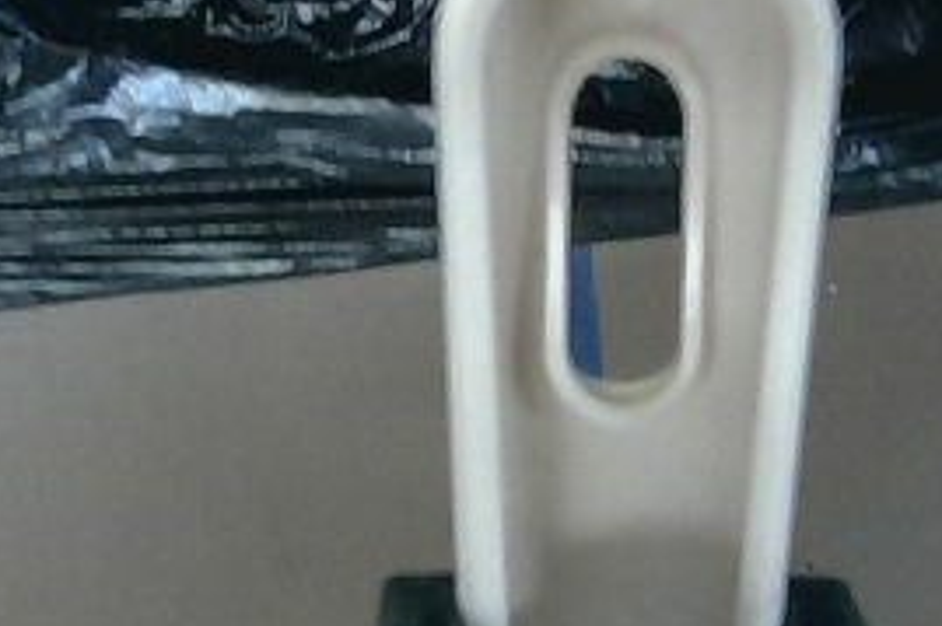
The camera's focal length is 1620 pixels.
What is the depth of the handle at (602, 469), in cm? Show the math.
True span ≈ 3.0 cm
Edge pixels: (454, 456), (792, 487)
Span in pixels = √((792 - 454)² + (487 - 456)²) = 339 px
Distance from the camera = focal length × true span / span in pixels = 1620 × 3.0 / 339 = 14.3 cm
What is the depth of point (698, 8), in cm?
14.0
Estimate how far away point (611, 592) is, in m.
0.16
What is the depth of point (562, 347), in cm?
15.4
